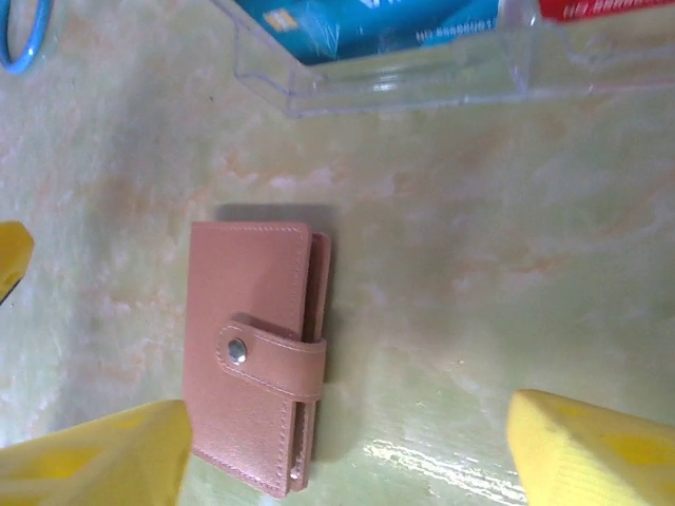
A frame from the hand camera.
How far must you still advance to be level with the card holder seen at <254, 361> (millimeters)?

~56mm

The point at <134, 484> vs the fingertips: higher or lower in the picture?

lower

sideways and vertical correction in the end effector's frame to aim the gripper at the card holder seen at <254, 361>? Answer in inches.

1.4in to the left and 1.2in down

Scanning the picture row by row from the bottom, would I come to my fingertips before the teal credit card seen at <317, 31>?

yes

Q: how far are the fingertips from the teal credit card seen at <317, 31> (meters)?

~0.128m

